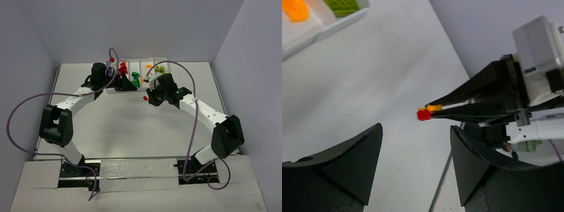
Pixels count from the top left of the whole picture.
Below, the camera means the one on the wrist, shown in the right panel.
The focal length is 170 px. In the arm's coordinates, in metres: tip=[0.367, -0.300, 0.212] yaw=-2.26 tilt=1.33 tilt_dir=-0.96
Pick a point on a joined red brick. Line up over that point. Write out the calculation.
Joined red brick: at (423, 113)
Where the gripper would land: (327, 143)
Error right in the image ≈ 0.051 m
Error up in the image ≈ 0.031 m
Image right, in the arm's axes = (cos(yaw), sin(yaw)) = (cos(-2.26), sin(-2.26)) = (-0.636, -0.772)
Image up, in the arm's axes = (-sin(yaw), cos(yaw)) = (0.772, -0.636)
Move = error right × image right + error up × image up = 0.051 × (-0.636, -0.772) + 0.031 × (0.772, -0.636) = (-0.009, -0.059) m
Goal = tip + move = (0.367, -0.300) + (-0.009, -0.059) = (0.358, -0.359) m
Length of the move = √((-0.009)² + (-0.059)²) = 0.060 m
Already lined up (within 0.02 m)? 0.060 ≥ 0.02, so no
